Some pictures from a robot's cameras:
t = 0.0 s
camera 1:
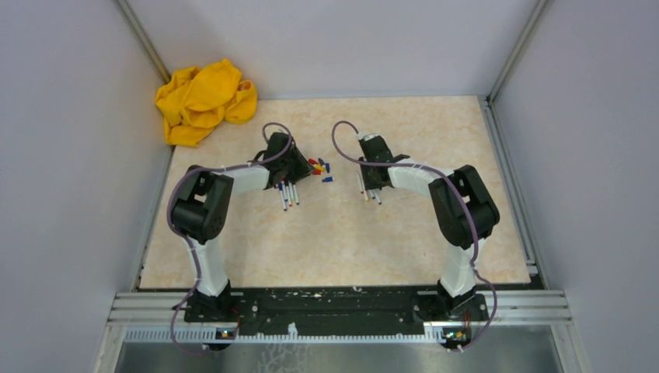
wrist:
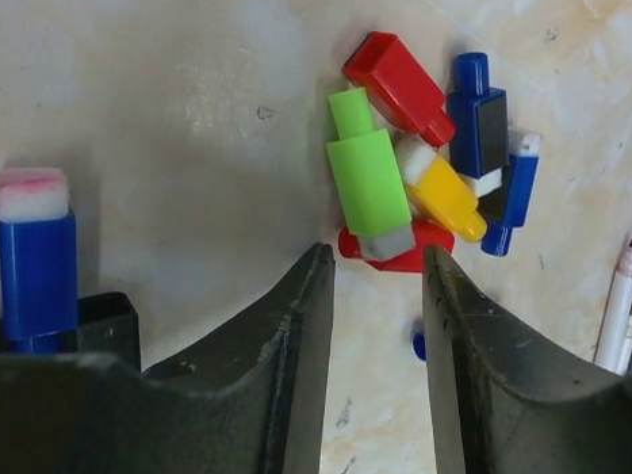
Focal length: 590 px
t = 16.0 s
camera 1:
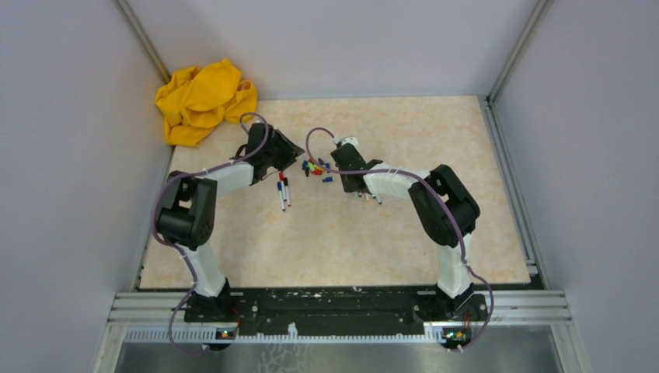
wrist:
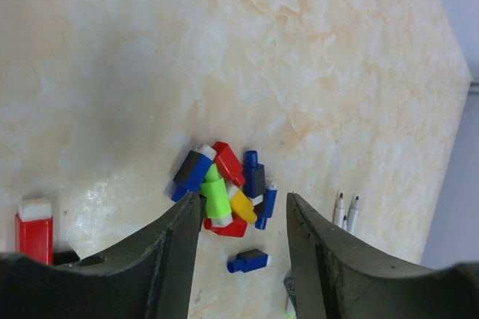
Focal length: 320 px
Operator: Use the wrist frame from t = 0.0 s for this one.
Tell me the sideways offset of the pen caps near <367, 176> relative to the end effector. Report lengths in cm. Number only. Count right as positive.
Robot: -0.2
